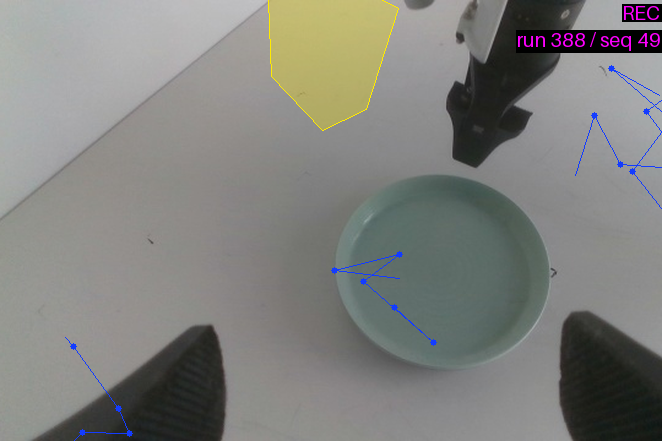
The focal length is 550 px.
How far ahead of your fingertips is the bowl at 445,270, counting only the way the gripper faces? around 36.2 cm
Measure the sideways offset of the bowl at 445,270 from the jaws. 6.0 cm right
